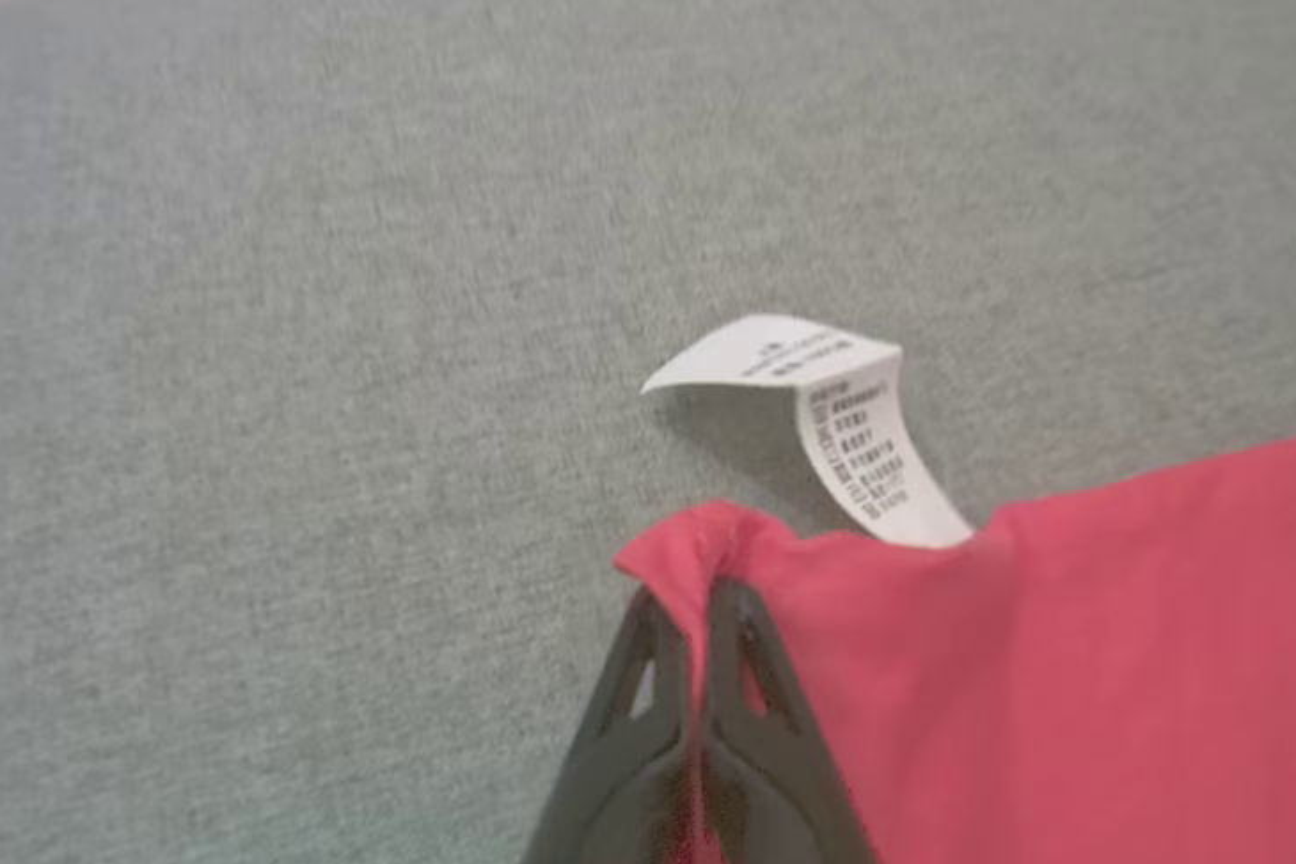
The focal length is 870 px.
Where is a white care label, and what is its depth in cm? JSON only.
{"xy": [783, 352], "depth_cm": 13.6}
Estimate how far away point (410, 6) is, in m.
0.182
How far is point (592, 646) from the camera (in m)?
0.126
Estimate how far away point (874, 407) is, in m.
0.137
